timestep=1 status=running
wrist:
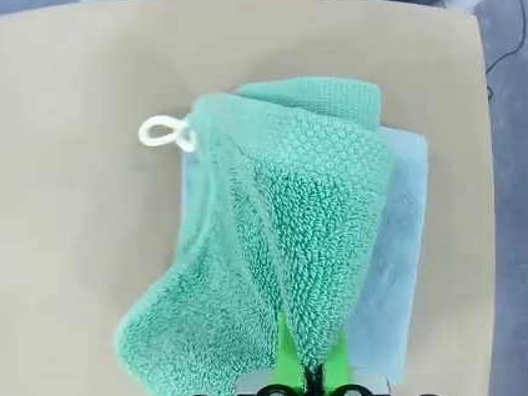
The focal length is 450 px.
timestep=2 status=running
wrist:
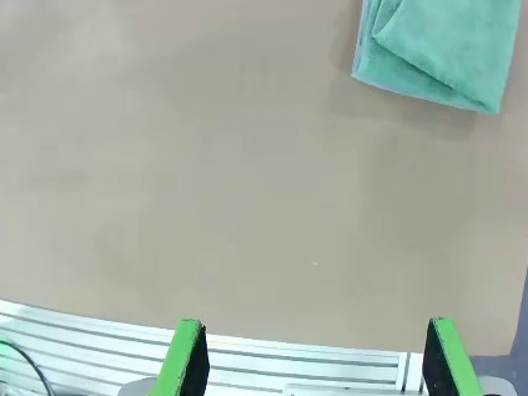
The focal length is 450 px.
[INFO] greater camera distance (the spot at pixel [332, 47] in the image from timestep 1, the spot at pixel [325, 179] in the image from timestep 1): the spot at pixel [332, 47] in the image from timestep 1
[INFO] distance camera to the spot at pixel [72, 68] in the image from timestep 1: 13 in
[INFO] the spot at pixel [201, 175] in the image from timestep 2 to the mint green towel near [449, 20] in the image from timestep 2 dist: 14 in
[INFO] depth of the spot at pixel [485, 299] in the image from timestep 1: 13 in
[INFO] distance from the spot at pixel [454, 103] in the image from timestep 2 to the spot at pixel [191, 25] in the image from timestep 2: 13 in
